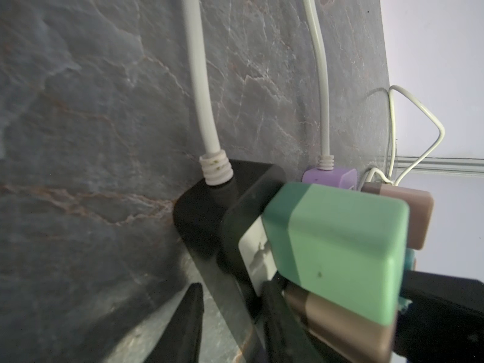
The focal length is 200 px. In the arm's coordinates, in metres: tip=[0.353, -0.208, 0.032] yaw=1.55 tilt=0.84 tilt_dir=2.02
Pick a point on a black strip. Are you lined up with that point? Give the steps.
Black strip: at (201, 213)
Where the gripper would land, going straight down: (226, 296)
Gap right in the image ≈ -0.013 m
Gap up in the image ≈ 0.038 m
Image right, in the arm's axes = (cos(yaw), sin(yaw)) = (cos(1.55), sin(1.55)) = (0.021, 1.000)
Image up, in the arm's axes = (-sin(yaw), cos(yaw)) = (-1.000, 0.021)
Move = gap right × image right + gap up × image up = -0.013 × (0.021, 1.000) + 0.038 × (-1.000, 0.021) = (-0.038, -0.012) m
Target = tip + move = (0.353, -0.208) + (-0.038, -0.012) = (0.315, -0.220) m
Distance to move = √((-0.038)² + (-0.012)²) = 0.040 m
Lined up (within 0.02 m)? 0.040 ≥ 0.02, so no
